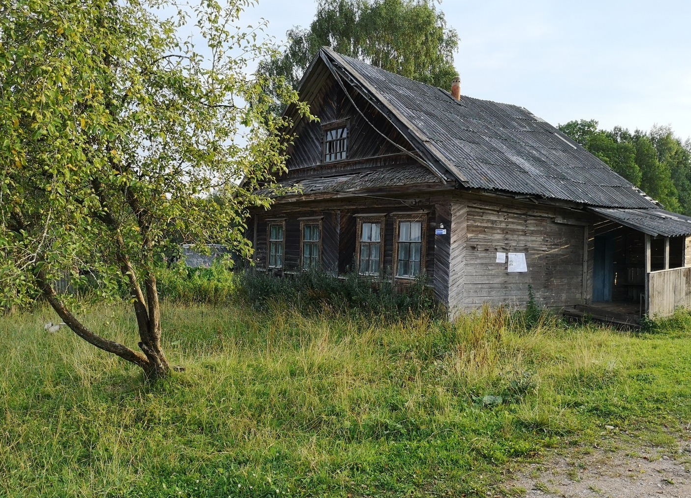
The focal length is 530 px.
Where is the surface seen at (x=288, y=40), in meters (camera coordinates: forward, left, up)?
(6.73, 0.73, 2.65)

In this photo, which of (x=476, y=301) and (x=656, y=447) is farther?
(x=476, y=301)

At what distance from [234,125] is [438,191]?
530 centimetres

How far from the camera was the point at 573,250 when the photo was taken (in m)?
12.6

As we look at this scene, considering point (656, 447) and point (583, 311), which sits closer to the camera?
point (656, 447)

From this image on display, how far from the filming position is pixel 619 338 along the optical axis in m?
9.35

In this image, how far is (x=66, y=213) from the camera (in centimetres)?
492

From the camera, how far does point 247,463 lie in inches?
188

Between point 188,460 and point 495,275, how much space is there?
7.77 m

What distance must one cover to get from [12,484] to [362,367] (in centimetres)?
394

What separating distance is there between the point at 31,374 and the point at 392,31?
23.9m

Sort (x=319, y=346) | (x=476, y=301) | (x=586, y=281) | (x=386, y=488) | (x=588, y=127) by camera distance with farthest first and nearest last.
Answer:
(x=588, y=127) > (x=586, y=281) > (x=476, y=301) > (x=319, y=346) > (x=386, y=488)

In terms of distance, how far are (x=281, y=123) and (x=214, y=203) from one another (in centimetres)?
156

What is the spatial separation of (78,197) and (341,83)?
9.17 metres

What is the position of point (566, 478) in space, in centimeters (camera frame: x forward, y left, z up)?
(436, -182, -188)

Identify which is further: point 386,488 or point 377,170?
point 377,170

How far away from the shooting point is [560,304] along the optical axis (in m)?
12.3

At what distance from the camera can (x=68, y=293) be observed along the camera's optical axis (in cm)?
566

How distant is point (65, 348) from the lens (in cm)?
821

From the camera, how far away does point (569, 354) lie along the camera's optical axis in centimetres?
778

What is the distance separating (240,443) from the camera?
508 cm

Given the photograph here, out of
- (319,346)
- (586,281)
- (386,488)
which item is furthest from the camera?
(586,281)

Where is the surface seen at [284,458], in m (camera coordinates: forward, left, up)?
(4.77, 0.54, -1.88)
